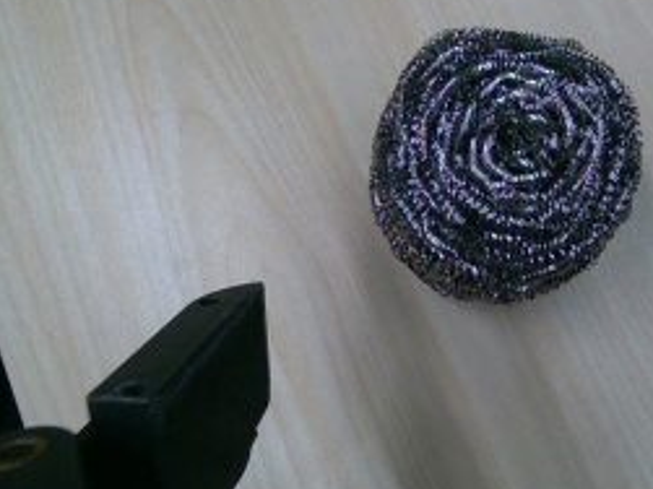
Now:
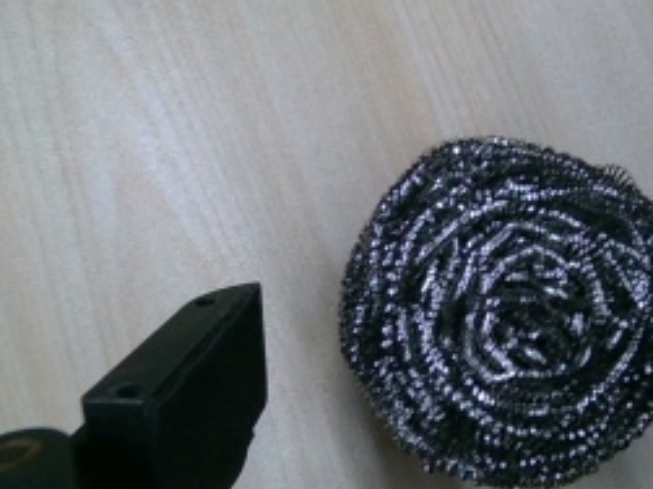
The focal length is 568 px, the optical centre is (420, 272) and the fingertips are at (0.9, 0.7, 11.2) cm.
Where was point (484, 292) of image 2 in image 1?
[483, 123]
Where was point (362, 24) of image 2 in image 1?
out of view
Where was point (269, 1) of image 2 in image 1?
out of view
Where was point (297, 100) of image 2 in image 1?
[323, 44]
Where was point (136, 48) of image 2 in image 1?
[194, 14]
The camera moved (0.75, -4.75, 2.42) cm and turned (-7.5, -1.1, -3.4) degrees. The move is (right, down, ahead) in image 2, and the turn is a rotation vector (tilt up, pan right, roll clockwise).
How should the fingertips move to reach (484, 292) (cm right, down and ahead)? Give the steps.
Match in image 1: (483, 123)
Lens distortion: small
Corrected for the turn = (483, 123) rotated by (7.5, 1.1, 3.4) degrees = (509, 44)
Disparity in y = 44 - 292 = -248 px
Pixels from centre = 44 - 272 = -228 px
Depth = (focal length · move down - pixels from centre · move ahead) / disparity = (568 · (-4.75) - (-228) · 2.42) / (-248) = (-2698 - (-551.76)) / (-248) = -2146.24 / (-248) = 8.7 cm
Right of the camera = (x - centre x) · depth / focal length = (484 - 420) · 8.7 / 568 = 1.0 cm
Down from the camera = (y - centre y) · depth / focal length = (292 - 272) · 8.7 / 568 = 0.3 cm
Offset = (right, down, depth) - fingertips = (1.0, 0.3, 8.7) - (0.9, 0.7, 11.2) = (0.1, -0.4, -2.5) cm
Between the fingers? maybe
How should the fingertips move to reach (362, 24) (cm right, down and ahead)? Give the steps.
Match in image 1: out of view, so can't triangulate
Depth ≈ 12.7 cm
Right of the camera = (x - centre x) · depth / focal length = (362 - 420) · 12.7 / 568 = -1.3 cm
Down from the camera = (y - centre y) · depth / focal length = (24 - 272) · 12.7 / 568 = -5.5 cm
Offset = (right, down, depth) - fingertips = (-1.3, -5.5, 12.7) - (0.9, 0.7, 11.2) = (-2.2, -6.2, 1.5) cm
Between the fingers? no
